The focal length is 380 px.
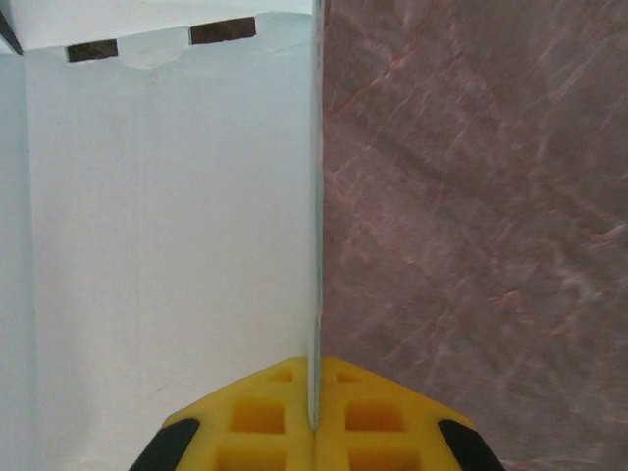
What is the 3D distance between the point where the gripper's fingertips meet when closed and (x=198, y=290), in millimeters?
61

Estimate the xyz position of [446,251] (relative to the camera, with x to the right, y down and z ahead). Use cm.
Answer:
(5.4, 0.8, 15.9)

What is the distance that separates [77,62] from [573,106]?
0.613 feet

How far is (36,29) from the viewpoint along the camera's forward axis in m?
0.121

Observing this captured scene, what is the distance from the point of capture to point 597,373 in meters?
0.182

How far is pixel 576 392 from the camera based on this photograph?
18.2 centimetres

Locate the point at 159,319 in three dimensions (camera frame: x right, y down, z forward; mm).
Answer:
(-56, 31, 135)

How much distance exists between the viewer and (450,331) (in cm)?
16.6

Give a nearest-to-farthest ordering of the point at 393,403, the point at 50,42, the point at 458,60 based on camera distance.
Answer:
the point at 393,403, the point at 50,42, the point at 458,60

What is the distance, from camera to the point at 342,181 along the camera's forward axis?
0.147 meters

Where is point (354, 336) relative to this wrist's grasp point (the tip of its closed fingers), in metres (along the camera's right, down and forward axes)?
(0.015, 0.008, 0.066)

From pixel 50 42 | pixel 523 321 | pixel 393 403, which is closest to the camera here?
pixel 393 403

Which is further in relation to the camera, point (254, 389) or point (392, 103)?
point (392, 103)

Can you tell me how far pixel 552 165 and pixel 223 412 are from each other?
160 mm

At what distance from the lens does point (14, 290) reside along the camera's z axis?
0.131 metres

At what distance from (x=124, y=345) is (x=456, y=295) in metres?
0.132

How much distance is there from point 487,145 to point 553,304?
8.0 cm

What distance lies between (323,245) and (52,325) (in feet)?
0.330

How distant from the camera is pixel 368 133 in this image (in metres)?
0.146

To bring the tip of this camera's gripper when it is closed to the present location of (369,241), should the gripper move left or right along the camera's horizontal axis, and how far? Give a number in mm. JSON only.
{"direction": "right", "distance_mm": 20}

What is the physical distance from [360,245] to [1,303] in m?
0.129

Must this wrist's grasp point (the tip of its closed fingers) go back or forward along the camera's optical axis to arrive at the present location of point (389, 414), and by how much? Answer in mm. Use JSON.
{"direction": "back", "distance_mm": 22}

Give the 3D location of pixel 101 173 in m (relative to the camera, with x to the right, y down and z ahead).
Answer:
(-0.073, -0.020, 0.128)

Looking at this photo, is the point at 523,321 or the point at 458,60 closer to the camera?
the point at 458,60

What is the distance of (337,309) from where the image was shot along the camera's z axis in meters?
0.156

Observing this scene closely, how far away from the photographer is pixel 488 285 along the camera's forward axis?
0.541 feet

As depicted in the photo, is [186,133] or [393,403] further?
[186,133]
